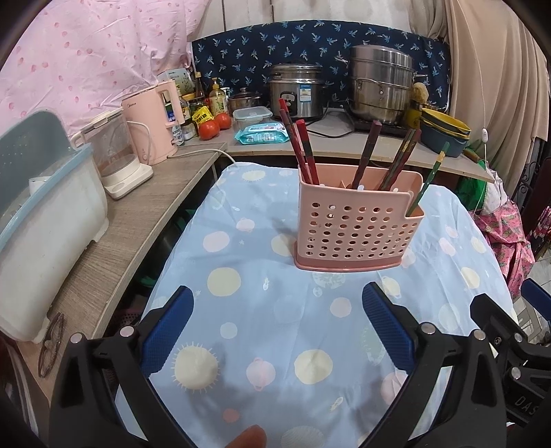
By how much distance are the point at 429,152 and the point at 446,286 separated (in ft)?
2.003

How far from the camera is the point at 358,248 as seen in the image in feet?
0.920

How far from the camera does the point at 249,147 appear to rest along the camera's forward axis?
2.124 feet

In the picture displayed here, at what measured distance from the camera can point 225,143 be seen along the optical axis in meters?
0.622

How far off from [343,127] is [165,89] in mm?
677

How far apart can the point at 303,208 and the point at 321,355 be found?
0.184 meters

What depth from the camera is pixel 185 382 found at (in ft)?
0.627

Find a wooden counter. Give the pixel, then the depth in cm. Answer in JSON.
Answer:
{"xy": [114, 241], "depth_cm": 32.1}

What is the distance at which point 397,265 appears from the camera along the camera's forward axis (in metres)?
0.308

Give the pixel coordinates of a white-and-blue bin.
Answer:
[41, 234]

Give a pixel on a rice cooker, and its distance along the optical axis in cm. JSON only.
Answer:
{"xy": [296, 90], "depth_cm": 72.8}

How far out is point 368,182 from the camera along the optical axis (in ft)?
0.915

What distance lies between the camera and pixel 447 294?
0.248 metres

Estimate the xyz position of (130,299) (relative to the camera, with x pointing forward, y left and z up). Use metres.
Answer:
(0.498, 0.441, -0.231)

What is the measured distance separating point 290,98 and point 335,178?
648 mm

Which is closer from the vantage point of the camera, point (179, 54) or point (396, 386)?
point (396, 386)

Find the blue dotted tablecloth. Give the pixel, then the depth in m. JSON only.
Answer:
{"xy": [276, 310], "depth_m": 0.270}

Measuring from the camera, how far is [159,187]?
0.452 meters

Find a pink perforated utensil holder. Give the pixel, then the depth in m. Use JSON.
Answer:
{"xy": [358, 227], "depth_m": 0.257}

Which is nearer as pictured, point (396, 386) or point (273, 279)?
point (396, 386)

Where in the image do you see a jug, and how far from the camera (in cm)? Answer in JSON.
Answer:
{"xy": [114, 152], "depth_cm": 40.7}

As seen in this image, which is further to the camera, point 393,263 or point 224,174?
point 224,174

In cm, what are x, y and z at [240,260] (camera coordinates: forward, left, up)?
(33.1, 5.7, -5.9)
